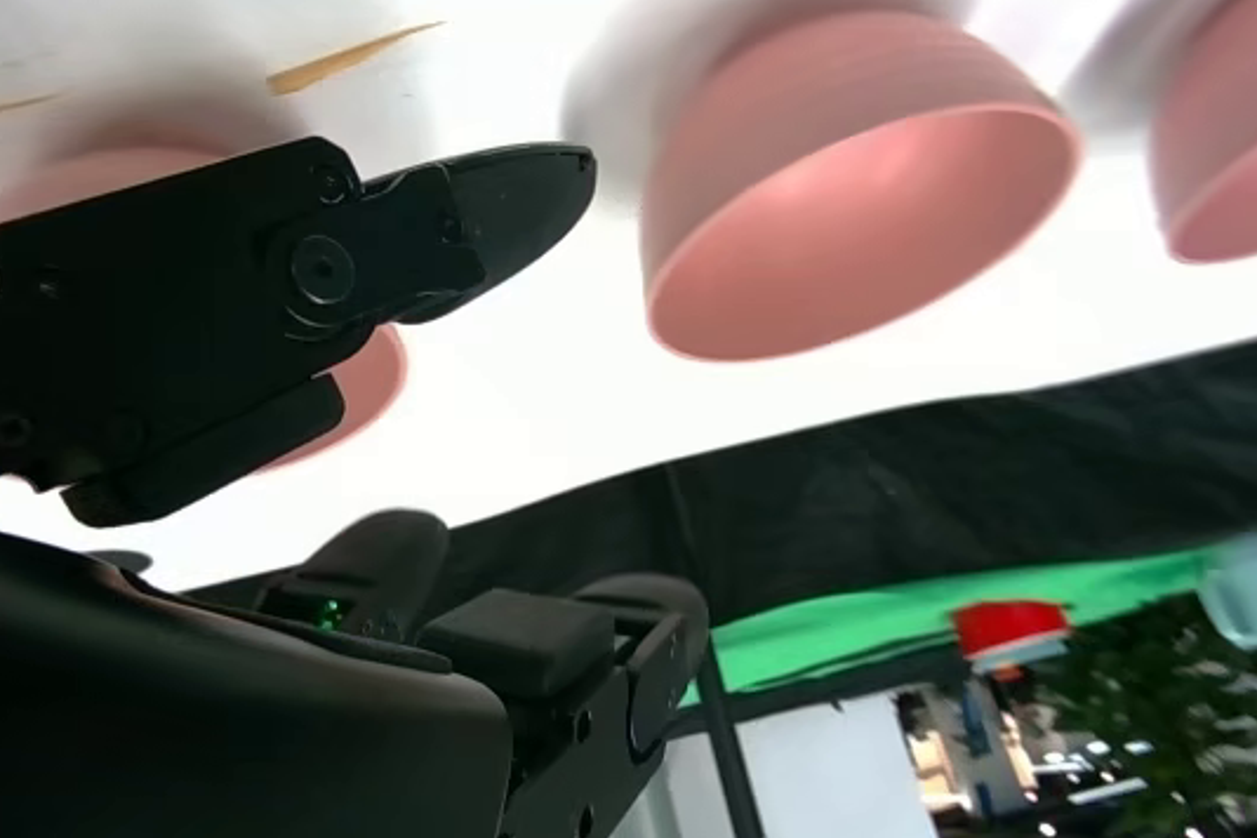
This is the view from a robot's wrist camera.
Pushing it away from the image centre, which direction does the green cloth located at (825, 634) go: left or right?
Options: left | right
right
In a list sorted by decreasing x-coordinate, would an object exactly at the image centre come after or before the bowl located at (867, 156)?
Options: after | before
after
